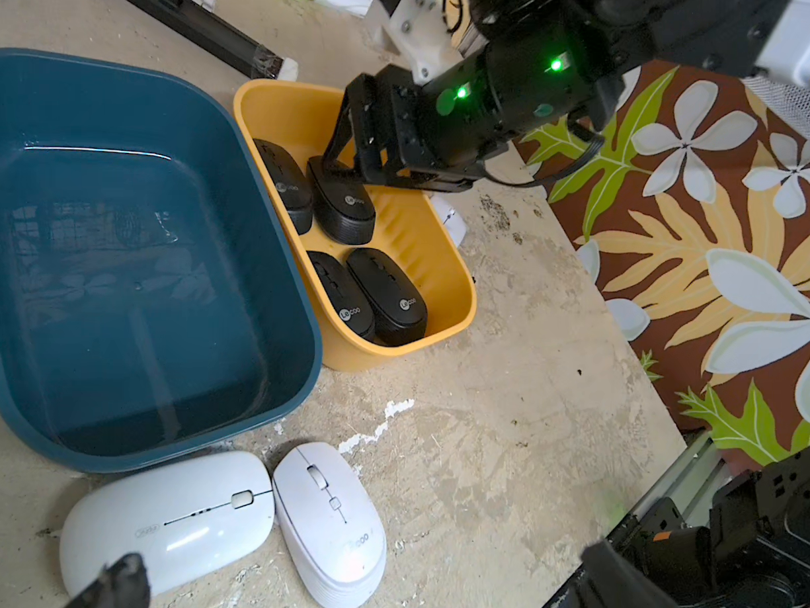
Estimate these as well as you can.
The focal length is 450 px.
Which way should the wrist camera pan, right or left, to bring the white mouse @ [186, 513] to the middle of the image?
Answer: left
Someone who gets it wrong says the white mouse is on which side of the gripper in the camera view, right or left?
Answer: right
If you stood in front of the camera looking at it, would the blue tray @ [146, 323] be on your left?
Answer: no
